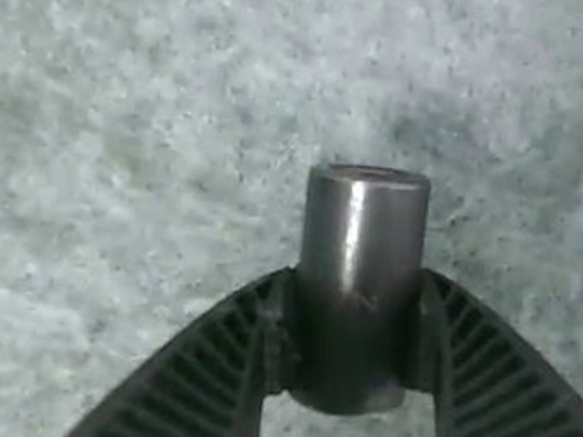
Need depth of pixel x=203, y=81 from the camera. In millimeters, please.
Around 139mm.
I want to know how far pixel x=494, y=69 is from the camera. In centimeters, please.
Around 13.9cm.
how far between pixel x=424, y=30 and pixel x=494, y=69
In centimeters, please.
Around 1.5cm.
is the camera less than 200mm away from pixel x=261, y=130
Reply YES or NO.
YES.
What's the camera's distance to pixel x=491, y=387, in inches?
Around 4.0in.
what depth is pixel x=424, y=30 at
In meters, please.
Around 0.139m.
